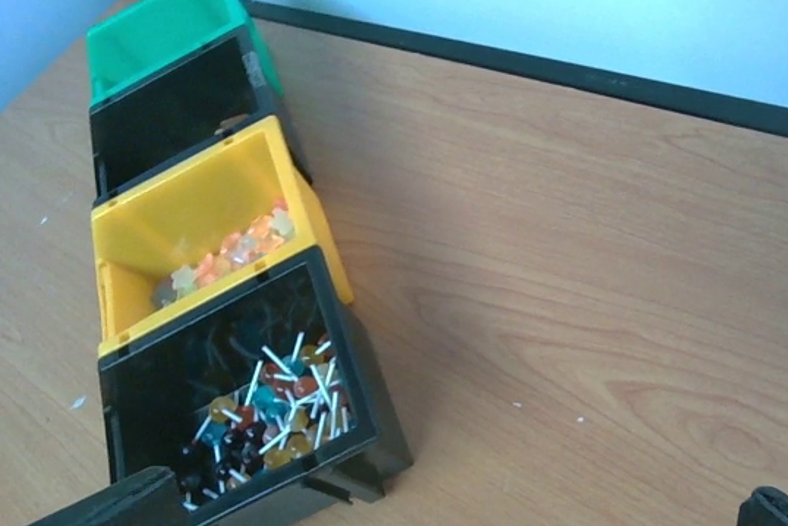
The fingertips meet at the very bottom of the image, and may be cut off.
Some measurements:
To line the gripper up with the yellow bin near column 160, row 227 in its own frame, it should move 21.7 cm to the left and 5.1 cm down.
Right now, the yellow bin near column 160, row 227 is 38.3 cm from the gripper tips.
